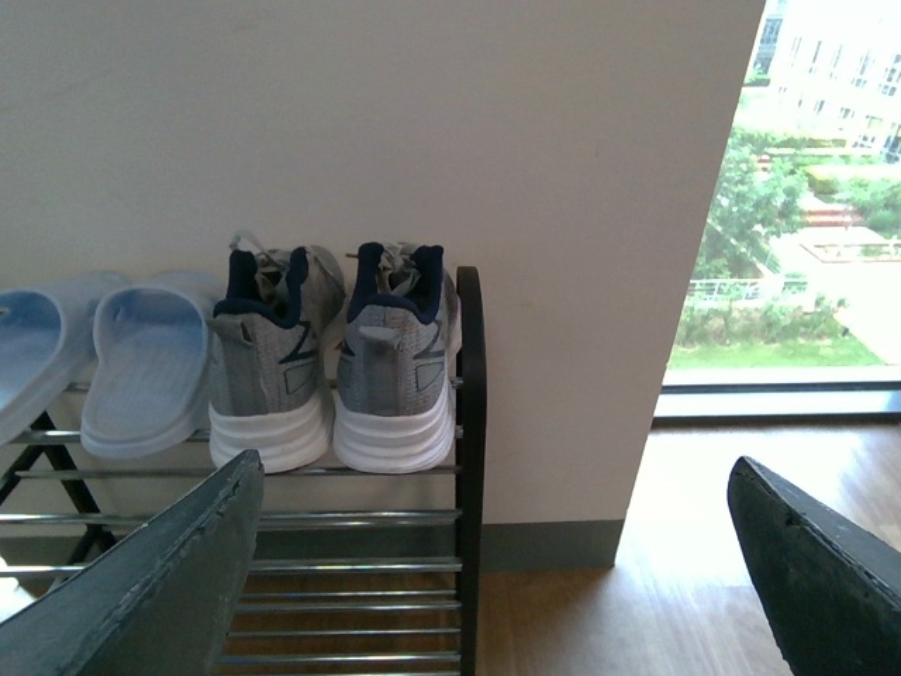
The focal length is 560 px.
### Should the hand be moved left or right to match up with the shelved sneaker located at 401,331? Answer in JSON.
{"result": "left"}

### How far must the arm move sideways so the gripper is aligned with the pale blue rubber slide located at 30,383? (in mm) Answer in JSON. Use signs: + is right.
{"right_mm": -300}

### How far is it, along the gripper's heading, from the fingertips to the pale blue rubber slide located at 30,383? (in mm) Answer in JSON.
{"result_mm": 242}

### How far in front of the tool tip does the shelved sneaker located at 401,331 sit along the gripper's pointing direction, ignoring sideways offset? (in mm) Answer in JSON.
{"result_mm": 220}

